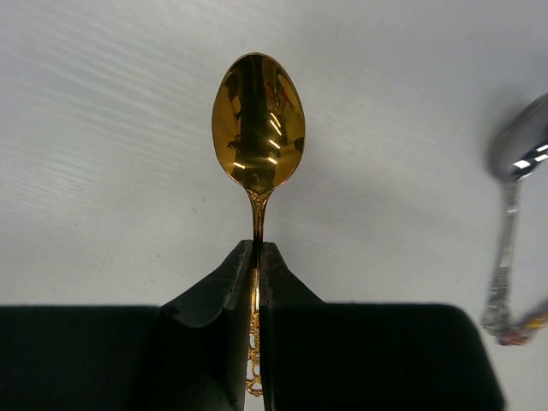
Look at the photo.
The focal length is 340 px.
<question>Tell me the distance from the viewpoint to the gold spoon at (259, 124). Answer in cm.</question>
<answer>12.0 cm.</answer>
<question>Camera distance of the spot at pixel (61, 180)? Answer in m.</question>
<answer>0.172 m.</answer>
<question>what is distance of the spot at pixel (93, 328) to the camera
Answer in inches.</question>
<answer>1.3 in.</answer>
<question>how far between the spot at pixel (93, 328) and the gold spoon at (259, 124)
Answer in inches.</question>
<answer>3.9 in.</answer>
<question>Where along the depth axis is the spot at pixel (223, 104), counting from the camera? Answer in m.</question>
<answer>0.121 m.</answer>
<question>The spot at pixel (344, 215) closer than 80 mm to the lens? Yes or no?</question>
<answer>No.</answer>
